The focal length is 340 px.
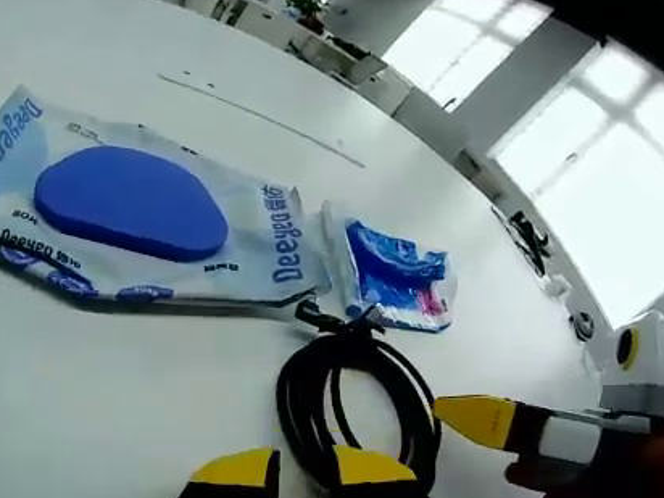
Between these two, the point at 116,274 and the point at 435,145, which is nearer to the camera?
the point at 116,274

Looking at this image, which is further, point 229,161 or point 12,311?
point 229,161

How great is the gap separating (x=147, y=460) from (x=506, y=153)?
3.04 metres

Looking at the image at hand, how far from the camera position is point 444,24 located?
3.34m

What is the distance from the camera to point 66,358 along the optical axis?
0.10m

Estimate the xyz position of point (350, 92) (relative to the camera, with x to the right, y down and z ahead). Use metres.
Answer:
(0.060, -0.452, 0.907)

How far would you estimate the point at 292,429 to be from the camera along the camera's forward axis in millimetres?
137

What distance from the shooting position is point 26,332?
3.52 inches

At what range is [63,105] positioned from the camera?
7.15 inches

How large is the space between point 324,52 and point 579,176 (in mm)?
2598

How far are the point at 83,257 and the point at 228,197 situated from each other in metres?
0.10

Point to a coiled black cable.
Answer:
(355, 408)

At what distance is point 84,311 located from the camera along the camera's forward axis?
0.372ft

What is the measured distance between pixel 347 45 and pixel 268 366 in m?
3.67

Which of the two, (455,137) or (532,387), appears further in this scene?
(455,137)

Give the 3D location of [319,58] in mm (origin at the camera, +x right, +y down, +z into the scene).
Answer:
(-83, -1979, 3128)

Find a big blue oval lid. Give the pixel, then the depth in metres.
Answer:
[124,207], 0.149 metres

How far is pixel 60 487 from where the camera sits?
6.4cm

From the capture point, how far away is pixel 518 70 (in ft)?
8.21
